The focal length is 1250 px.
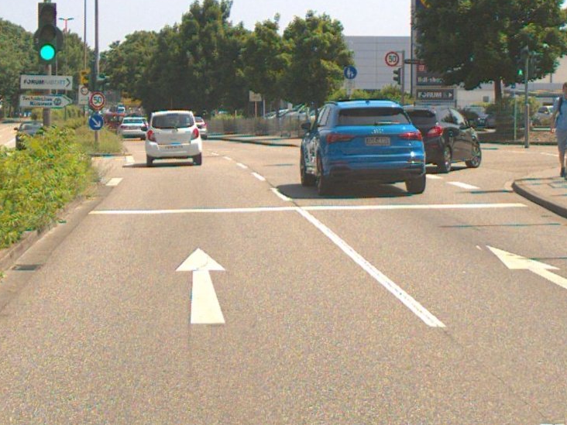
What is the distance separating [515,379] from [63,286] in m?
4.93

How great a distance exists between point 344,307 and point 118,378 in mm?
2891

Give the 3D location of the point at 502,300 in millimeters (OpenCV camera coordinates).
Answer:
(1740, 668, 10236)

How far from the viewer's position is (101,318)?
9.26m

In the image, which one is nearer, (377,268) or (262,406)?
(262,406)

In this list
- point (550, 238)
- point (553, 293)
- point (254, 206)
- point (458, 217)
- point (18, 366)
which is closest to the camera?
point (18, 366)

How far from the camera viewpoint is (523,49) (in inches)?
1741

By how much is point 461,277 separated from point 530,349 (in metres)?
3.38

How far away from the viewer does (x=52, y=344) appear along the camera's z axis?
8.26 meters

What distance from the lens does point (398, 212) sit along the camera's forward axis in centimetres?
1805

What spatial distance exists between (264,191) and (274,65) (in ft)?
187

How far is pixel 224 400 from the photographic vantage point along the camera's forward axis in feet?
22.0

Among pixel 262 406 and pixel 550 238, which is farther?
pixel 550 238

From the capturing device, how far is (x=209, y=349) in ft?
26.7

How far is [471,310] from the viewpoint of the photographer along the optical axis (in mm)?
9745

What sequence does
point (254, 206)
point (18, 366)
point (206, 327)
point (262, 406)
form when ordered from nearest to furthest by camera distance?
point (262, 406)
point (18, 366)
point (206, 327)
point (254, 206)

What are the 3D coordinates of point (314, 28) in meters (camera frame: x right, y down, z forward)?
(1.65, -9.48, 67.28)

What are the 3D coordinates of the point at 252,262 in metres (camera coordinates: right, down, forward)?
(-0.31, 0.47, 12.60)

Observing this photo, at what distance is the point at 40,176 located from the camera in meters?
16.1

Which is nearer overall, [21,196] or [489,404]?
[489,404]

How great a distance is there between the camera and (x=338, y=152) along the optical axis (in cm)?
2125

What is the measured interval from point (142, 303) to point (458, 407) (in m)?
3.98

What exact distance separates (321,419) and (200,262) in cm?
632
